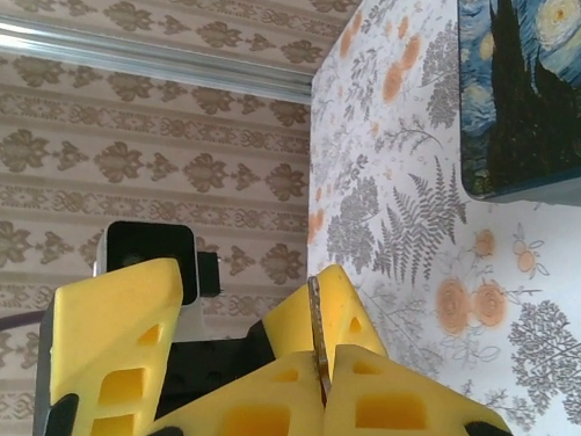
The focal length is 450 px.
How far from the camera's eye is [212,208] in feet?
2.47

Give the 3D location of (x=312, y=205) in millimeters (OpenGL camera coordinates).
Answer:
(34, 19, -680)

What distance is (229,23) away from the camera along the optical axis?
686mm

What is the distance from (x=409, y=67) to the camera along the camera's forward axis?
419 millimetres

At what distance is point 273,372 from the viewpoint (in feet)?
0.27

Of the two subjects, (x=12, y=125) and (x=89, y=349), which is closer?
(x=89, y=349)

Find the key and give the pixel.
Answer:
[318,333]

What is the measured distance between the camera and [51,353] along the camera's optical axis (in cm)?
11.3

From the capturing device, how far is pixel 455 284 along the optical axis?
12.80 inches

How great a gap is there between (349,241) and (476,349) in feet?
0.80

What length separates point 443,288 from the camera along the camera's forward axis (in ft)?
1.11

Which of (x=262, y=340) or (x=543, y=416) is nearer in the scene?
(x=262, y=340)

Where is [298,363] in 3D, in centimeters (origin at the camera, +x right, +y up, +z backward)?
(0.2, -2.7, -8.5)

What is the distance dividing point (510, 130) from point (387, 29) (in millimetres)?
345

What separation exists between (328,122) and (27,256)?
473 mm

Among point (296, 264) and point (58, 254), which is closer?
point (58, 254)

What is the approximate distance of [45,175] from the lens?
697mm

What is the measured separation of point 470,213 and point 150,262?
25.4 centimetres
